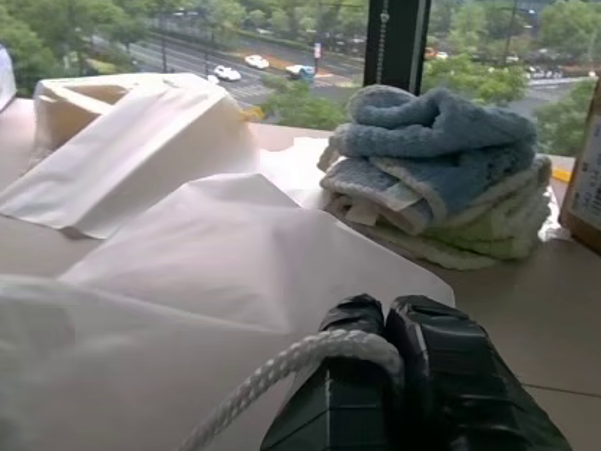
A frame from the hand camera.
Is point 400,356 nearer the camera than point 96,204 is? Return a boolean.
true
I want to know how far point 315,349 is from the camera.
2.9 inches
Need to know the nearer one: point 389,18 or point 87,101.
point 87,101
